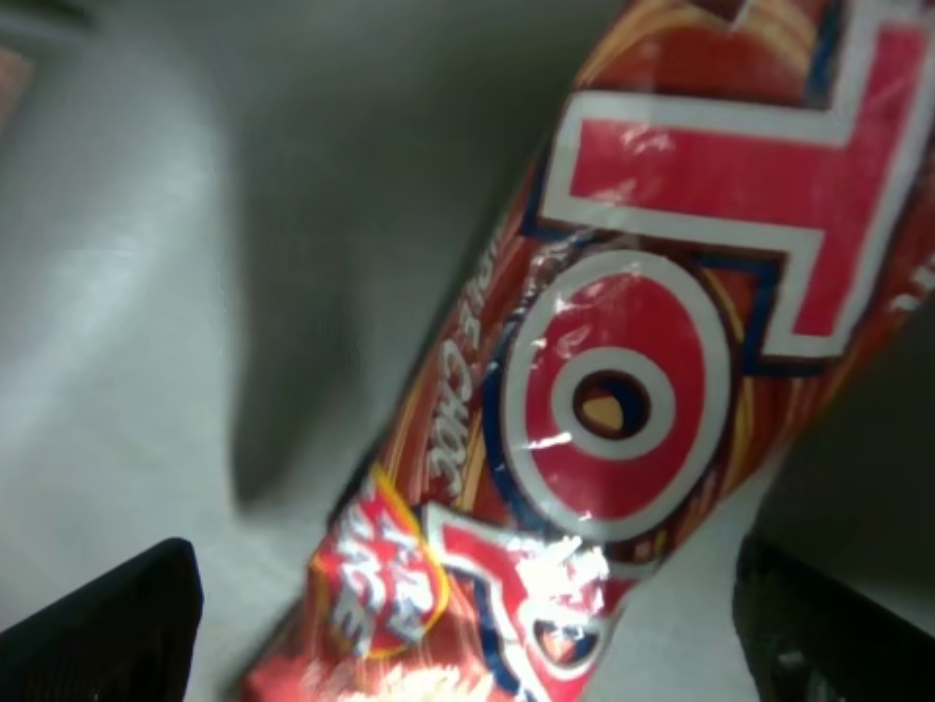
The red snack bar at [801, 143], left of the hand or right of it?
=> right
